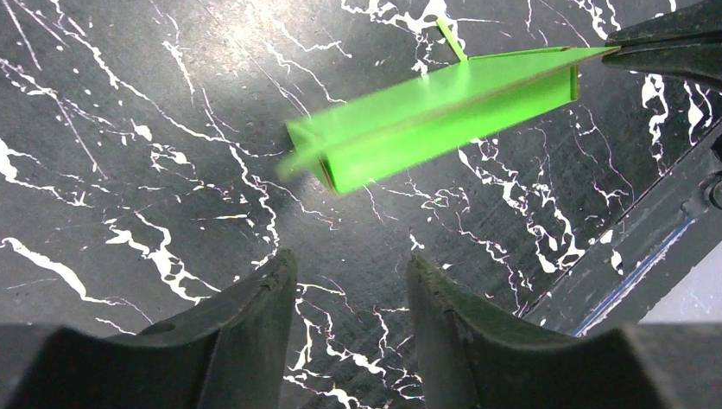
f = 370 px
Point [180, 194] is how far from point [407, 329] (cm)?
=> 19.1 cm.
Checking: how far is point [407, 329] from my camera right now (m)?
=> 0.292 m.
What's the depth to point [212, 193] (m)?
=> 0.219 m.
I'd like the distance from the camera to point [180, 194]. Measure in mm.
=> 213 mm.
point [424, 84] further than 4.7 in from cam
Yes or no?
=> Yes.
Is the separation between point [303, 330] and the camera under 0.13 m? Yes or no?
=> No.
